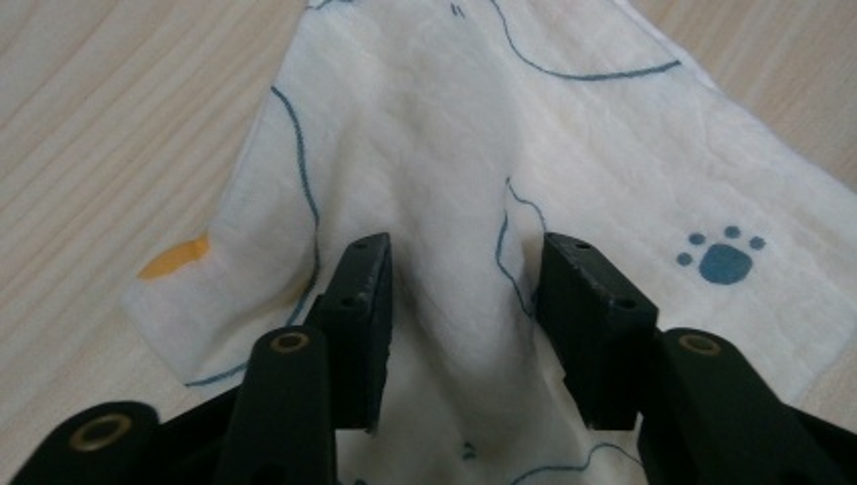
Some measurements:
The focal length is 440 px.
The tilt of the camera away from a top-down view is 11 deg.
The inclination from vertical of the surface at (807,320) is 72 deg.
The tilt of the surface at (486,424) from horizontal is 26 deg.
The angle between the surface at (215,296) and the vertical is 87 deg.
